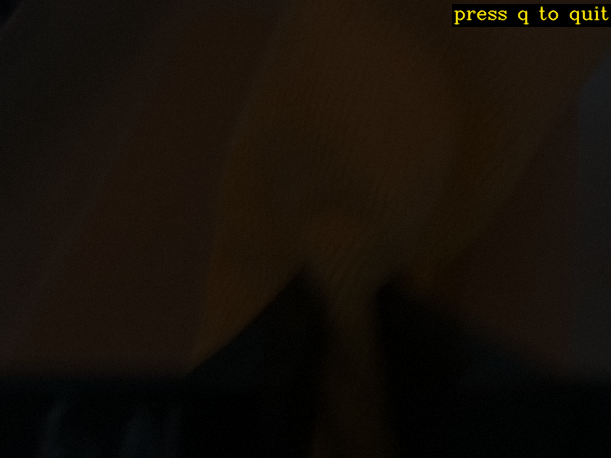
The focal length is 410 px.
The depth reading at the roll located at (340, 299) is nine centimetres.
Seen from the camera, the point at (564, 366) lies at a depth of fourteen centimetres.
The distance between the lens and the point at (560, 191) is seventeen centimetres.
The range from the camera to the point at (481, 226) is eleven centimetres.
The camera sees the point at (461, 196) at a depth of eleven centimetres.
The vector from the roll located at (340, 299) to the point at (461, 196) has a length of four centimetres.
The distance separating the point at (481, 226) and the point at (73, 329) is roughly fifteen centimetres.
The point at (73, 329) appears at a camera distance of sixteen centimetres.
